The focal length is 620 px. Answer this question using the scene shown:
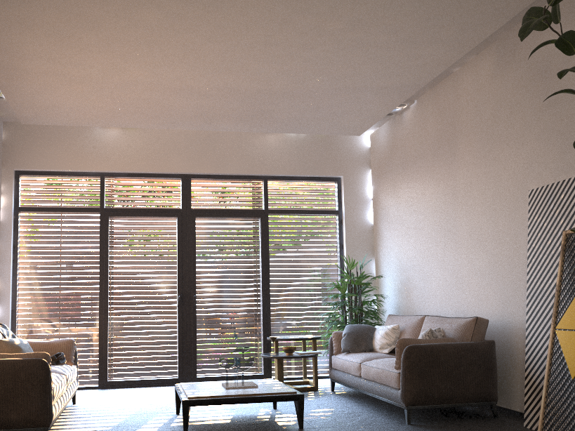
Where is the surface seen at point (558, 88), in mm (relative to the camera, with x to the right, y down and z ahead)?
(2221, -1037, 5219)

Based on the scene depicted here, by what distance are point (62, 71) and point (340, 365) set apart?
435 cm

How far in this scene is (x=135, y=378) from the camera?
8244 millimetres

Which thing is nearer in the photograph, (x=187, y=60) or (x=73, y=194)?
(x=187, y=60)

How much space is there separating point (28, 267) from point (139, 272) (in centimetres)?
145

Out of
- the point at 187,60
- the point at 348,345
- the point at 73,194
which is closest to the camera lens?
the point at 187,60

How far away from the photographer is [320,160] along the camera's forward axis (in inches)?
359

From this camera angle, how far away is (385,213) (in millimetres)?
8747

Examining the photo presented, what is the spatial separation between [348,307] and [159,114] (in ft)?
12.4

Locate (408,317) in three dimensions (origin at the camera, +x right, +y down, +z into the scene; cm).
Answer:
(138, 117, 714)

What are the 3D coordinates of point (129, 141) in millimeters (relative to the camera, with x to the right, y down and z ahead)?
(-2171, -1017, 8505)

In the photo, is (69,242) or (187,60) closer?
(187,60)

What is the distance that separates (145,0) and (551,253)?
382 cm

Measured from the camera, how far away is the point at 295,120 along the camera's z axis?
26.5 ft

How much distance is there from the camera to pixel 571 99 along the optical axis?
506 cm

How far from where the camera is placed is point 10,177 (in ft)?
26.5

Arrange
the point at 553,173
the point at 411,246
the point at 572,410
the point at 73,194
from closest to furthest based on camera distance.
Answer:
the point at 572,410, the point at 553,173, the point at 411,246, the point at 73,194

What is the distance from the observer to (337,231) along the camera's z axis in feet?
30.2

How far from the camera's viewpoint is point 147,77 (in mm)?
6420

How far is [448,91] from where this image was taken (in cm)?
702

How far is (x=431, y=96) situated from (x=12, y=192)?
545 centimetres

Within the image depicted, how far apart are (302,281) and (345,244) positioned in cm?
82

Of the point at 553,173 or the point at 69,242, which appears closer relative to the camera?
the point at 553,173
